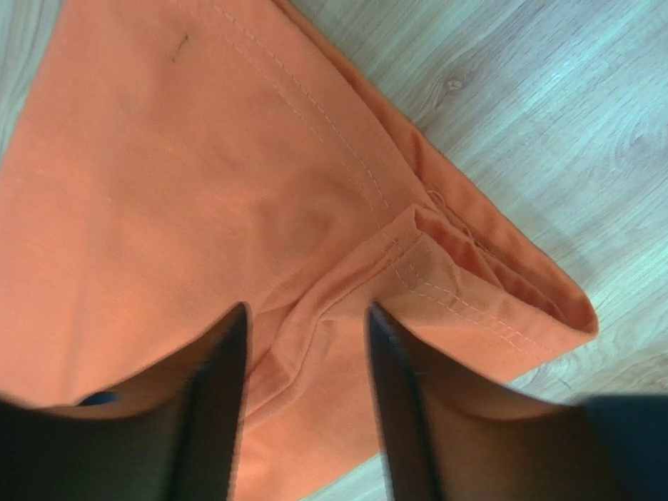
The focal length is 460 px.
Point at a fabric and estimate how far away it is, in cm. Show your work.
Position in the image: (221, 179)
Edges: (5, 155), (535, 366)
Apparent span = √((535 - 5)² + (366 - 155)²) = 570 px
Physical span ≈ 22.7 cm
Depth = focal length × physical span / apparent span = 460 × 22.7 / 570 = 18.3 cm
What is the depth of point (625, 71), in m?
0.126
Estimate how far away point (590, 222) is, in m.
0.148
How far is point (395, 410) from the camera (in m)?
0.103
